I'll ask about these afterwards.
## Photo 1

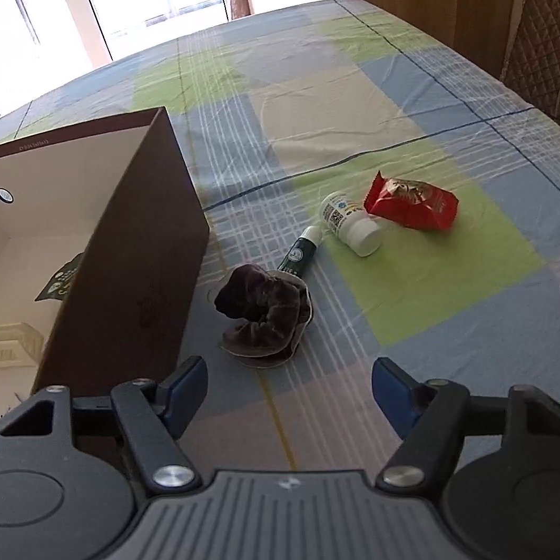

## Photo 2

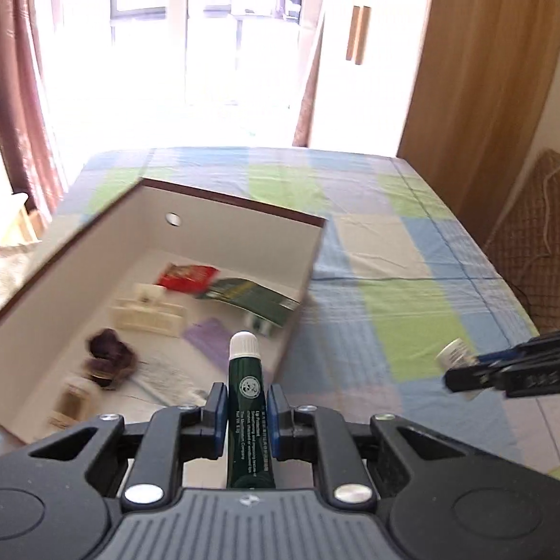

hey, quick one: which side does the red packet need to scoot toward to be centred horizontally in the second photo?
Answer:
right
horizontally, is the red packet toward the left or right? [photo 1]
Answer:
right
